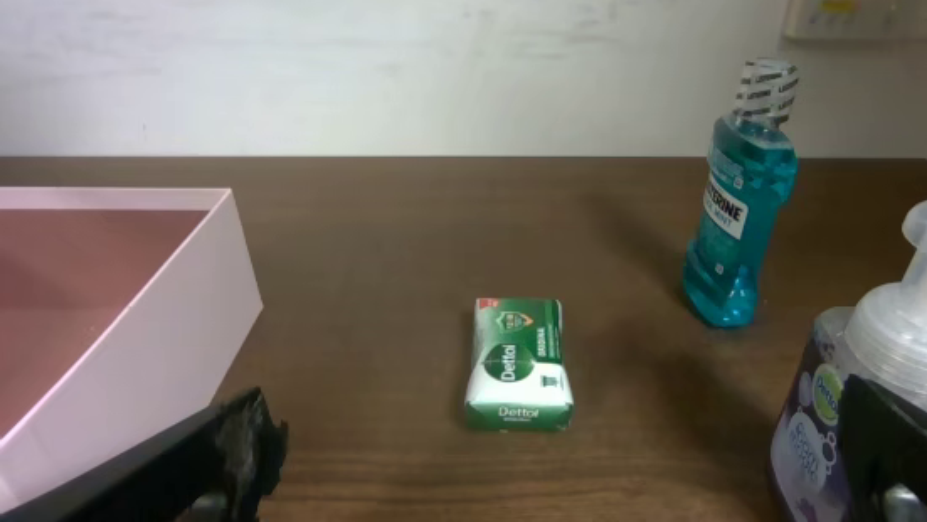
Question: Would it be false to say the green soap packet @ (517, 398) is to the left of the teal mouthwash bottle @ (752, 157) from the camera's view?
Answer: No.

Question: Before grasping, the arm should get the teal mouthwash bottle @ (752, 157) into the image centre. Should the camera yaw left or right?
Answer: Right.

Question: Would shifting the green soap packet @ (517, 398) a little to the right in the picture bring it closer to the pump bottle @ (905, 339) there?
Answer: Yes.

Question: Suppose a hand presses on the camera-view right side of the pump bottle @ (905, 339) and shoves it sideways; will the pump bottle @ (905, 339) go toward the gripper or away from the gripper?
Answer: Toward the gripper.

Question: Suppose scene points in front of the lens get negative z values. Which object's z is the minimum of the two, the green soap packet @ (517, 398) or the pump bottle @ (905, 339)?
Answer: The green soap packet.

